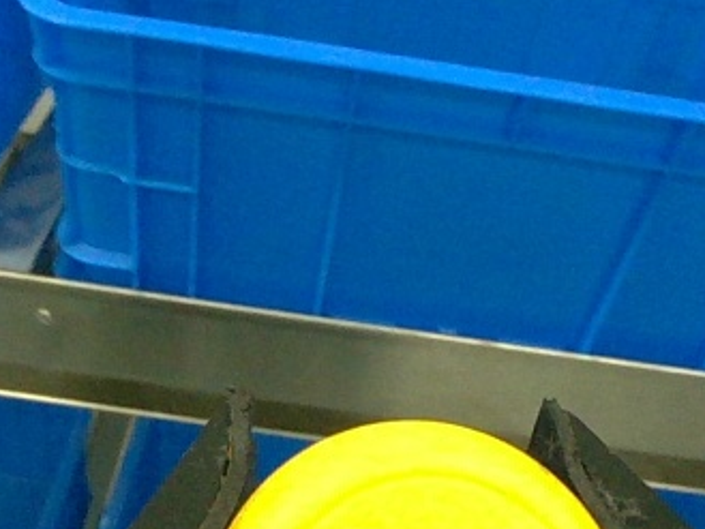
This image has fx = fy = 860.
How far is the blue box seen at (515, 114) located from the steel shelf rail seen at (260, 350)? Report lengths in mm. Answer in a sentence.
From the blue box seen at (515, 114) to the steel shelf rail seen at (260, 350) it is 162 millimetres.
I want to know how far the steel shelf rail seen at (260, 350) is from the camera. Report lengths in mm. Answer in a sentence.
The distance between the lens and the steel shelf rail seen at (260, 350) is 405 millimetres.
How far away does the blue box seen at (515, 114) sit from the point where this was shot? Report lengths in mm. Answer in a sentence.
The blue box seen at (515, 114) is at a depth of 328 millimetres.
